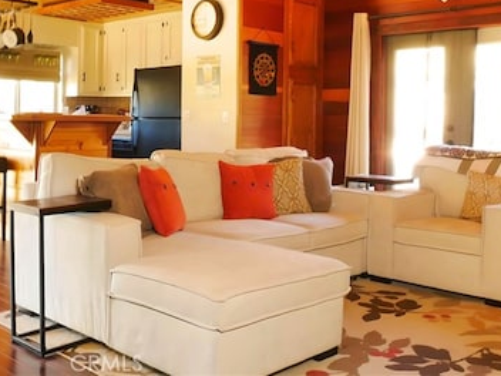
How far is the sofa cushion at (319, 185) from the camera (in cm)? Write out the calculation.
Endpoints: (317, 159), (317, 212)
True size ≈ 38.1 cm
Size in pixels = 212 - 159 = 53 px
Focal length ≈ 620 px
Distance = focal length * true size / size in pixels = 620 * 38.1 / 53 = 445.7 cm
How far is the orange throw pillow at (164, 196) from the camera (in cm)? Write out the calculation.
Endpoints: (147, 164), (174, 233)
True size ≈ 41.1 cm
Size in pixels = sqrt((174 - 147)^2 + (233 - 164)^2) = 74 px
Distance = focal length * true size / size in pixels = 620 * 41.1 / 74 = 344.4 cm
